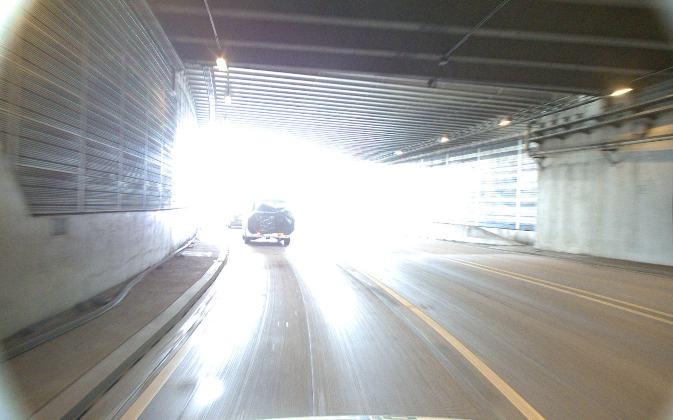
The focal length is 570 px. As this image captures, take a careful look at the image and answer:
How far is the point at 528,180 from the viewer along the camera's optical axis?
2541 cm

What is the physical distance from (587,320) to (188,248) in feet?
44.3

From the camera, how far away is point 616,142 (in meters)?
17.0

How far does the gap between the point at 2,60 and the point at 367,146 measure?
3002 centimetres

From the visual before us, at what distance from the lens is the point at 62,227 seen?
7.14 meters

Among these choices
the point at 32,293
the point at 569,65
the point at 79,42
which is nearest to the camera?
the point at 32,293

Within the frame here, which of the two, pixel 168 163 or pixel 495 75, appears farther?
pixel 495 75

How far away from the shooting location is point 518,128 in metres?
25.6

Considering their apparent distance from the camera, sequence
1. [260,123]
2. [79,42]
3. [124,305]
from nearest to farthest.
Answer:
[79,42], [124,305], [260,123]

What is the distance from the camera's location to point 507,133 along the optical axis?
88.9 ft

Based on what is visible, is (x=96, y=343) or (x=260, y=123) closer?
(x=96, y=343)

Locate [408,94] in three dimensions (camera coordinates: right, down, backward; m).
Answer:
(2.28, -3.67, -19.40)

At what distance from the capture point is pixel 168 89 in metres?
14.4

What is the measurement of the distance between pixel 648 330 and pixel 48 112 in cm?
773

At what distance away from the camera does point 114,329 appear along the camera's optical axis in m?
6.61

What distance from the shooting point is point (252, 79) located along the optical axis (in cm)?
1819

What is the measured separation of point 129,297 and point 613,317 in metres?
7.15

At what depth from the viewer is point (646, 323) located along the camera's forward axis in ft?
24.5

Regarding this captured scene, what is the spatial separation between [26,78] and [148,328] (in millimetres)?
2988

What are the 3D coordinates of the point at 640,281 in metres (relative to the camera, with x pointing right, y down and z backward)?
(6.21, 1.49, -11.79)

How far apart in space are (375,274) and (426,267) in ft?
7.41

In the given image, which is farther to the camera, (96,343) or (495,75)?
(495,75)

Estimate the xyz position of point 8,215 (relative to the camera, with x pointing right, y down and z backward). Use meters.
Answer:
(-3.43, 0.09, -5.83)
